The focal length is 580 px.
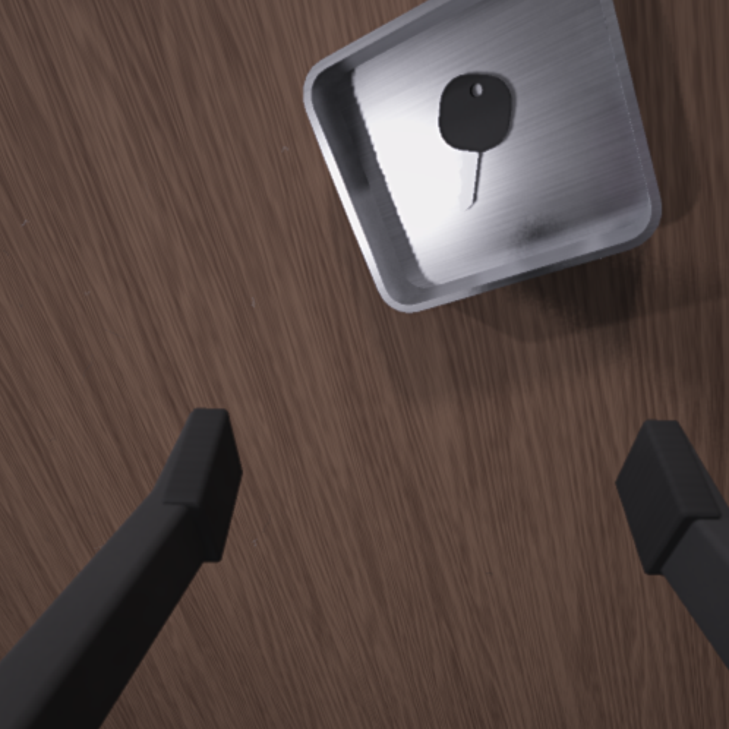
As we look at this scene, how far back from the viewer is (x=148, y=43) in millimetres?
229

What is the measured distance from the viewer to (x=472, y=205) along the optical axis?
0.675ft

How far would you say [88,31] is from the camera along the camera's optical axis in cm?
23.7

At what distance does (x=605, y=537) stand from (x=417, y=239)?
5.83 inches

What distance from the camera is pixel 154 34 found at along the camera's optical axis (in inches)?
8.94

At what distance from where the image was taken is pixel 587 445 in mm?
230

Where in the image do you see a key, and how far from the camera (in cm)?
(473, 123), 19.1 cm

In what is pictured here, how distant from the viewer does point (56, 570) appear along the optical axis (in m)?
0.420

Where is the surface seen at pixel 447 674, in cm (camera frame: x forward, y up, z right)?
(31.5, -16.8, 4.5)

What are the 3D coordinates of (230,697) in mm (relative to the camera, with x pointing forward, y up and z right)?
(406, -231, -93)

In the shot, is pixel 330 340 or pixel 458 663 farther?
pixel 458 663

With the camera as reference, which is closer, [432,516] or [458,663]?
[432,516]

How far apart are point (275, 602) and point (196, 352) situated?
160 millimetres

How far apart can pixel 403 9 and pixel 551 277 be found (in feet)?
0.336

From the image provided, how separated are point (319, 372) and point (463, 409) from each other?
2.62 inches

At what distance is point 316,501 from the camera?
298 millimetres

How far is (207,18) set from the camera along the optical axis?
8.54 inches

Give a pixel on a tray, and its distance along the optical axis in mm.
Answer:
(545, 155), 190 mm

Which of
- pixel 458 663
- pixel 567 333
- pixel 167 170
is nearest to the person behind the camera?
pixel 567 333
